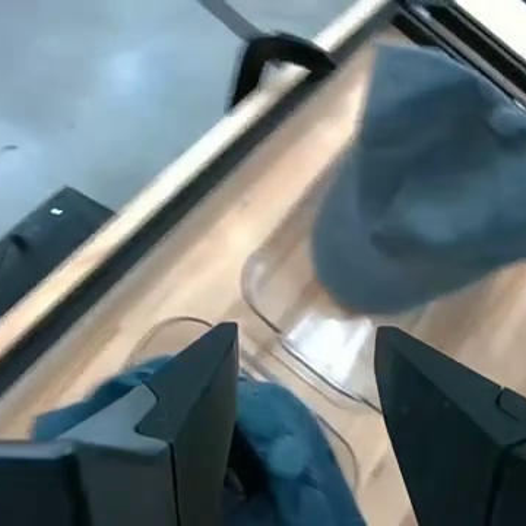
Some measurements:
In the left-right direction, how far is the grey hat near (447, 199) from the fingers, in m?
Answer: 0.109 m to the right.
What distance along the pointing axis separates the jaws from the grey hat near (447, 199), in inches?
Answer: Approximately 8.9 in.
